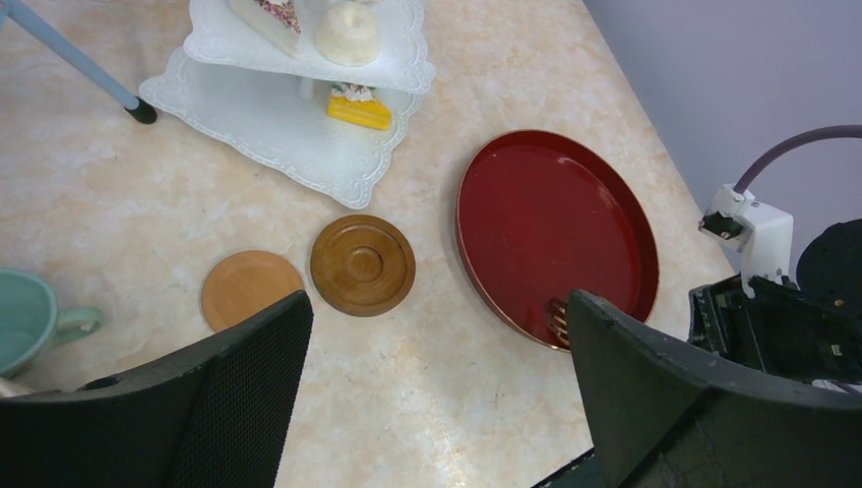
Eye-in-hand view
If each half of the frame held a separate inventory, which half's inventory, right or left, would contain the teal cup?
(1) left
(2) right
1
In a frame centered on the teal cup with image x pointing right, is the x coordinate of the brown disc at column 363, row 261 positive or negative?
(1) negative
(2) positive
2
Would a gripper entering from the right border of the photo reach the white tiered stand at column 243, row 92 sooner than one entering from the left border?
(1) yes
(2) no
2
